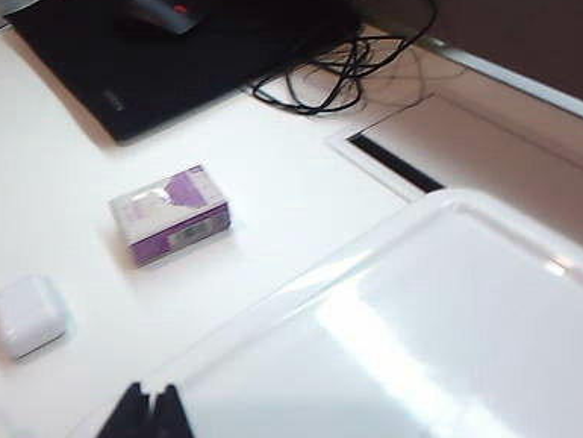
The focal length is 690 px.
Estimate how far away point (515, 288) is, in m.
0.212
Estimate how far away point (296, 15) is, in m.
0.694
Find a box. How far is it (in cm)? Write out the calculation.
Pixel: (171, 214)
Edges: (122, 236), (222, 193)
Size in pixels = √((222 - 122)² + (236 - 193)²) = 109 px
Real size ≈ 7.5 cm
Distance = focal length × real size / size in pixels = 690 × 7.5 / 109 = 47.5 cm
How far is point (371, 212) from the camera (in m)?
0.478
